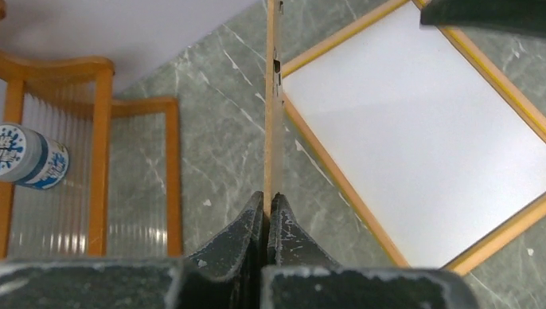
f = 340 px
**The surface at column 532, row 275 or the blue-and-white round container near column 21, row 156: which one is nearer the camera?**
the blue-and-white round container near column 21, row 156

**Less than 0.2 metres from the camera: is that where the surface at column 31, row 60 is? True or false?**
false

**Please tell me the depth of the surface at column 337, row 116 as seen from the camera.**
around 58.0 centimetres

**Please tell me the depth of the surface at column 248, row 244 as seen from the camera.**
around 8.9 centimetres

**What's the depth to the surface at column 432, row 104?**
around 57.1 centimetres

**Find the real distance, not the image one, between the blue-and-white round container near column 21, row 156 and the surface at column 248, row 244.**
around 40.0 centimetres

